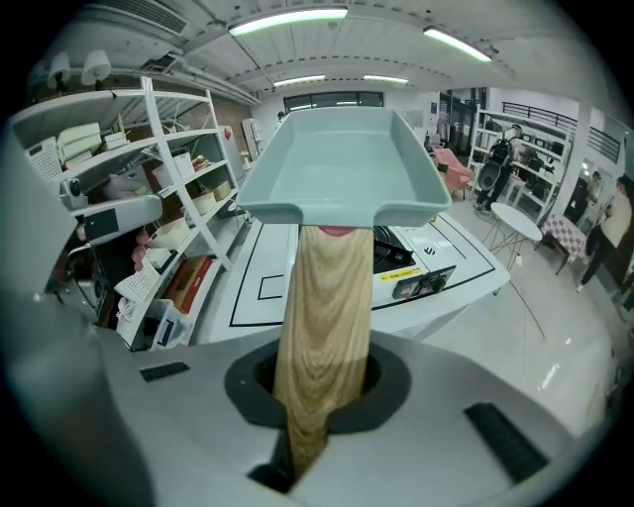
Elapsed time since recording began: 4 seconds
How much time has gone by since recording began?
4 seconds

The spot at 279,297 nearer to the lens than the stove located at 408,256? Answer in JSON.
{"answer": false}

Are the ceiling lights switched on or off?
The ceiling lights are switched on.

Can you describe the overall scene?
This is a wide, fisheye view of an indoor workspace with a white-topped counter in the middle and a pale blue-green tray-like part in front of it. White shelves filled with boxes and other items stand on the left. On the right there are people, a pink chair, a round white table and more shelving.

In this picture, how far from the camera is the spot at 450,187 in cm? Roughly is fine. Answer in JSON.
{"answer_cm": 201}

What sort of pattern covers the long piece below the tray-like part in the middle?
It has a wavy, wood-grain pattern in tan and brown.

